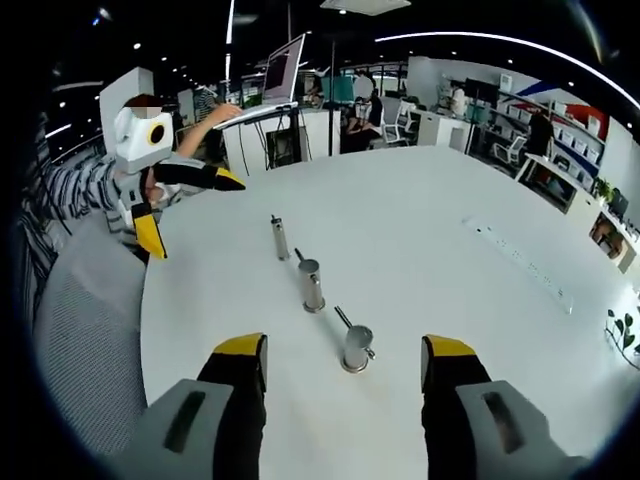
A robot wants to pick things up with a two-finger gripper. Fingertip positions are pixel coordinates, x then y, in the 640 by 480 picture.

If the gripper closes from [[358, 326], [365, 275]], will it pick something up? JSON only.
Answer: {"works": false, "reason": "misses"}

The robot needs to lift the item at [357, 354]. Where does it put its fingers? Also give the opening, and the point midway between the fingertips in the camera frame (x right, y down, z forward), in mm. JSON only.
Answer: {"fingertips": [[324, 350], [391, 342]], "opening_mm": 58, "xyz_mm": [22, 87, 164]}

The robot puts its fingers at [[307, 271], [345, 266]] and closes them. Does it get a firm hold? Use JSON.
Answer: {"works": false, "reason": "slips"}

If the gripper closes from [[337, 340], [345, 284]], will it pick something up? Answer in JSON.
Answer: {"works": false, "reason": "misses"}

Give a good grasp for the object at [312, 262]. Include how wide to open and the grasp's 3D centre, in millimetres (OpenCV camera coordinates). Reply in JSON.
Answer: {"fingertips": [[291, 289], [331, 284]], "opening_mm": 41, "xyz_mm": [-21, 44, 211]}

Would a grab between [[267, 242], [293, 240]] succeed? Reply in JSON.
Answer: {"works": true}

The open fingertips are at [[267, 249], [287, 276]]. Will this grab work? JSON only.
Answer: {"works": false, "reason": "misses"}

